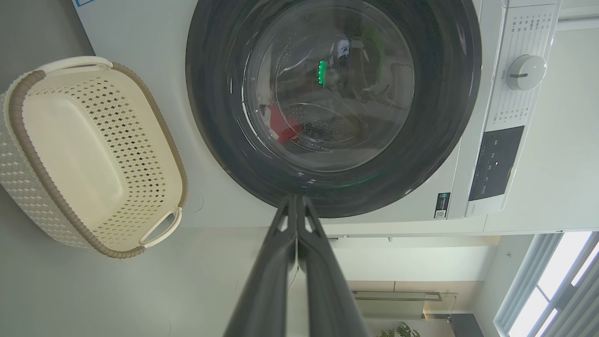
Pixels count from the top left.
Looking at a transparency of this image from the side where it reads correctly, is the black control panel at column 496, row 162 to the left or right? -> Right.
In standard image coordinates, where y grows downward, which of the black control panel at column 496, row 162 or the white dial at column 527, row 73 has the smaller y value? -> The white dial.
If a scanner read this picture from top to bottom, which of the white dial at column 527, row 73 or the black control panel at column 496, row 162 would get scanned first? -> The white dial.
